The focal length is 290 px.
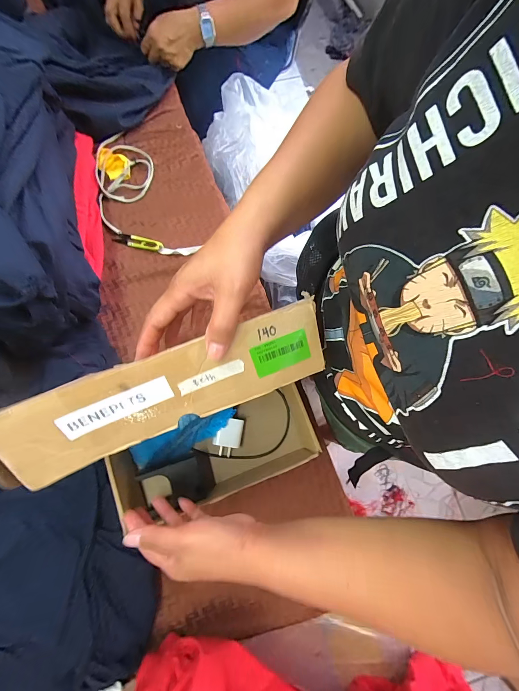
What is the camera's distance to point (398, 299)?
18.1 centimetres

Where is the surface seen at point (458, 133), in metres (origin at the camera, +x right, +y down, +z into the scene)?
(0.100, -0.108, 0.146)

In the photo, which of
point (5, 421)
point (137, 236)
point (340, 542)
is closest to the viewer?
point (5, 421)

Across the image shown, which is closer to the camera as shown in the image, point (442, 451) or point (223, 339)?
point (442, 451)

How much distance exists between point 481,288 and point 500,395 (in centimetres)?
5.6

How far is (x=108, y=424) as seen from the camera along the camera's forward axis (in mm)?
228

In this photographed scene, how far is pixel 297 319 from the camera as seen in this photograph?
23.8 cm

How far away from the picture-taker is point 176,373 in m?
0.230

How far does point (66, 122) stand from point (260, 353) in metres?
0.631

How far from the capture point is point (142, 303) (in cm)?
52.9

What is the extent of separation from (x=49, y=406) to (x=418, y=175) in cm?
28.3

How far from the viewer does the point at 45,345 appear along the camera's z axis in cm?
37.6

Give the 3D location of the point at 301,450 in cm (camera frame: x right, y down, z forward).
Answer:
(6.7, 16.7, 45.7)

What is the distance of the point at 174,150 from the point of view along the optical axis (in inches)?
24.12

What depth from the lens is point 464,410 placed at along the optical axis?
0.157 metres

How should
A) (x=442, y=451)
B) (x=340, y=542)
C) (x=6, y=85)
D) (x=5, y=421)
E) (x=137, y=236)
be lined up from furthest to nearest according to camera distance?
1. (x=137, y=236)
2. (x=6, y=85)
3. (x=340, y=542)
4. (x=5, y=421)
5. (x=442, y=451)

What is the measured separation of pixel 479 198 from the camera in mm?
147

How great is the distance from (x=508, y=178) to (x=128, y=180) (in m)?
0.644

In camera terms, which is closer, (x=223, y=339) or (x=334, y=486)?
(x=223, y=339)

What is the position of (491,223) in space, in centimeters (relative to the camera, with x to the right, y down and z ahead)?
(11.8, -6.2, 14.7)

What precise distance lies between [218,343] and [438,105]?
18.8 centimetres

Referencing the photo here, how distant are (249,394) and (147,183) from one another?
0.548 metres

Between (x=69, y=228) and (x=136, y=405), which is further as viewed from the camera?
(x=69, y=228)
